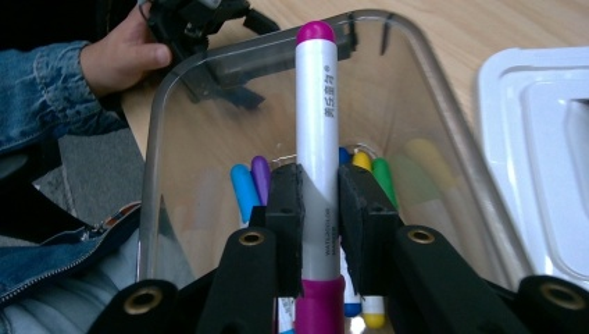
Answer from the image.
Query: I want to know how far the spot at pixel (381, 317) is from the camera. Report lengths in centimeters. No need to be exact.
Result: The spot at pixel (381, 317) sits about 21 cm away.
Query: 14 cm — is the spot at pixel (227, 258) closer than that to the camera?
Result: Yes
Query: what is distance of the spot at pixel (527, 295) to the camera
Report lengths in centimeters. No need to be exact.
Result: Approximately 6 cm.
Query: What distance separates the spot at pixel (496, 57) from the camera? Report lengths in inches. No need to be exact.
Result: Close to 11 in.
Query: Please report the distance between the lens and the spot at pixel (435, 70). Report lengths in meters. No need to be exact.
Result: About 0.15 m from the camera.
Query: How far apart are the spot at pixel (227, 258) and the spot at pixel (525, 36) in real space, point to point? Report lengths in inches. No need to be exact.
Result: 14 in or so.
